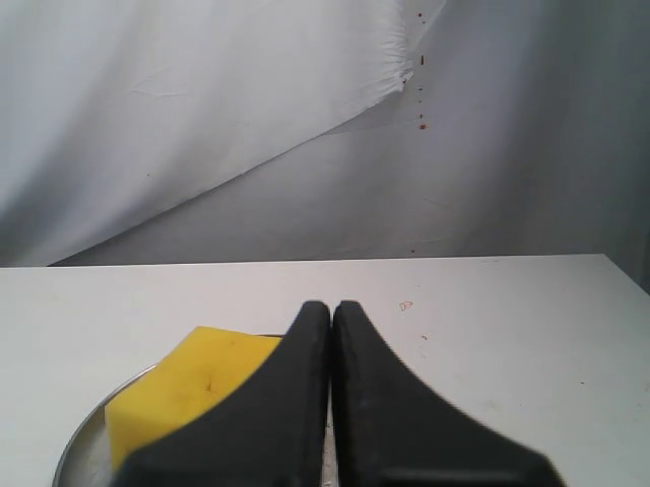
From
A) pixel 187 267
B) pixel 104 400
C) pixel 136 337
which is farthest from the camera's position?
pixel 187 267

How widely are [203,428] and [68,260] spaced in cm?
90.5

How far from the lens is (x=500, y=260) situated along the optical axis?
26.97 inches

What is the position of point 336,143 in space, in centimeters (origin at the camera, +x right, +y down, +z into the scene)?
(2.0, -12.8, 79.2)

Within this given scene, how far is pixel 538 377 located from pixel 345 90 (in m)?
0.480

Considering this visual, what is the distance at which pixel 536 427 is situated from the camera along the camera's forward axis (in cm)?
40.5

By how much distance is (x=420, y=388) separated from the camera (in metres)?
0.079

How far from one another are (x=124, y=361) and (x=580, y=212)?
720 millimetres

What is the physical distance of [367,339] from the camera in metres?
0.097

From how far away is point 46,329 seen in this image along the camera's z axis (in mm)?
575

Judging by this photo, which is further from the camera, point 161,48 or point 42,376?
point 161,48

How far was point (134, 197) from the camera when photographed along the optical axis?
31.73 inches

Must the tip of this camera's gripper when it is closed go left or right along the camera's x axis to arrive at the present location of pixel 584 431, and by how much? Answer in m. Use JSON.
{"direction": "right", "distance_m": 0.205}

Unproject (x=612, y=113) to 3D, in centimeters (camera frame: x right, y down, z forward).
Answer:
(43.7, -16.8, 76.5)

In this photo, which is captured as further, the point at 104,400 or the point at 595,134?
the point at 595,134

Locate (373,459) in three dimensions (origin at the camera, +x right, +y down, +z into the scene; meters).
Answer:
(0.005, 0.026, 0.055)

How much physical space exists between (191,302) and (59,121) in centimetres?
37.0

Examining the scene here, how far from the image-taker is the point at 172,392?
0.358 meters

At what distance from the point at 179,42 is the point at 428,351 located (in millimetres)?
545

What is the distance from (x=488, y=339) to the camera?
1.698 ft

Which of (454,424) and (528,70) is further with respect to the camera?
(528,70)

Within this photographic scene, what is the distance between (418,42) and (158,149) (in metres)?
0.424

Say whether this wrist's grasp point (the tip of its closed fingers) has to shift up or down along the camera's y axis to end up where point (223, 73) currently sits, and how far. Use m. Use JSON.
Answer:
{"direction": "up", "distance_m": 0.256}

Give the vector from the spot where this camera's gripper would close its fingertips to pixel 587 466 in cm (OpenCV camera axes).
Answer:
(19.1, 14.4, 24.9)

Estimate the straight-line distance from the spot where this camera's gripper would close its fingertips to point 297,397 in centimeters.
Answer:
4.6

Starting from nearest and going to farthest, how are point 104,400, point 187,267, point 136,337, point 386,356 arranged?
1. point 386,356
2. point 104,400
3. point 136,337
4. point 187,267

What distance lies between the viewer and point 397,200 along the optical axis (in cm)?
83.3
